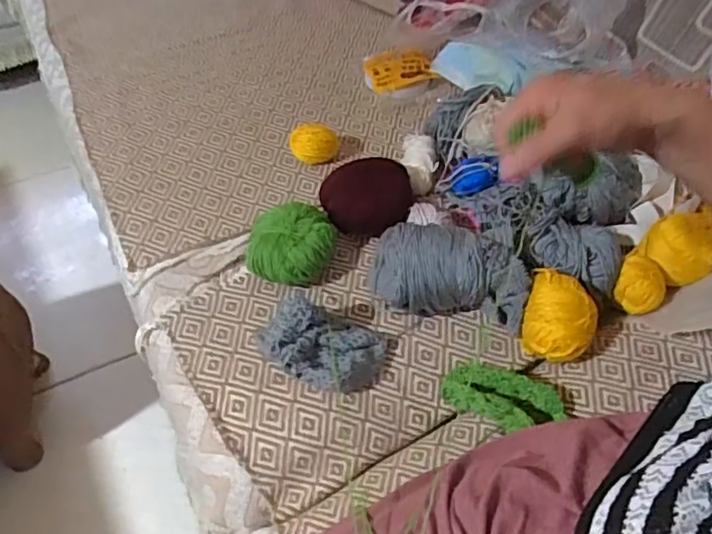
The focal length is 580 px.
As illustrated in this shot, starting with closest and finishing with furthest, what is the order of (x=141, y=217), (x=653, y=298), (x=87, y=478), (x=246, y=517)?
(x=246, y=517) < (x=653, y=298) < (x=141, y=217) < (x=87, y=478)

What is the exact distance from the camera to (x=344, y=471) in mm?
530

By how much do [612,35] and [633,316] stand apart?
46.3 centimetres

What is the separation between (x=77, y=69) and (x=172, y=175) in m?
0.291

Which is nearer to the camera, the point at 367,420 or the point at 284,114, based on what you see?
the point at 367,420

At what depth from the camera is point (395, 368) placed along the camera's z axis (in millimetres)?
568

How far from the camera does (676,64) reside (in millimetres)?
784

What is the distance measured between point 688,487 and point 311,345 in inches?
13.11

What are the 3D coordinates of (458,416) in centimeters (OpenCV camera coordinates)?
(10.1, 14.7, 56.3)

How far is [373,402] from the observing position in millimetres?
552

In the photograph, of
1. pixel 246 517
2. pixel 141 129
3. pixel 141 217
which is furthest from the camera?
pixel 141 129

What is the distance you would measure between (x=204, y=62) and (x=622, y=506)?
82.9cm

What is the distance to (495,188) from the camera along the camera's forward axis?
66.0 centimetres

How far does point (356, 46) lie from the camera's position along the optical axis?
0.987m

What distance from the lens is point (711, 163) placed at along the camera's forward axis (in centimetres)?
37.4

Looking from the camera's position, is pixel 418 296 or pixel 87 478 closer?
pixel 418 296

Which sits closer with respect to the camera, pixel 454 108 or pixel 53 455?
pixel 454 108

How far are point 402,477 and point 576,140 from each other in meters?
0.328

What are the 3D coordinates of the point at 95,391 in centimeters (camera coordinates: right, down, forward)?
(-42.3, 20.2, 96.5)

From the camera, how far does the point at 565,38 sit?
0.848m

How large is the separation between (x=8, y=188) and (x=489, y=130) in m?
1.147

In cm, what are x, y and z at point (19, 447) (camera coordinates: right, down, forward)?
(-48.4, 26.0, 86.1)

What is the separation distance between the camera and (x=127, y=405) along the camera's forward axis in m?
0.931
